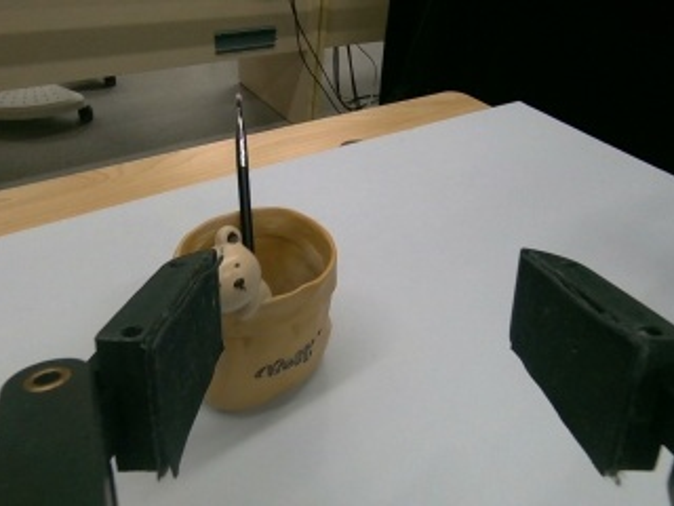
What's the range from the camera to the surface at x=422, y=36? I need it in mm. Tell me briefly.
1387 mm from the camera.

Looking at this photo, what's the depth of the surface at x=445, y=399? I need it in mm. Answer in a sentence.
The camera is 256 mm from the surface at x=445, y=399.

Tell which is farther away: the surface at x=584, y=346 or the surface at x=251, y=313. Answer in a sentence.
It would be the surface at x=251, y=313.

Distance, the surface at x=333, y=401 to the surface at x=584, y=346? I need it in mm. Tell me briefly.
~185 mm

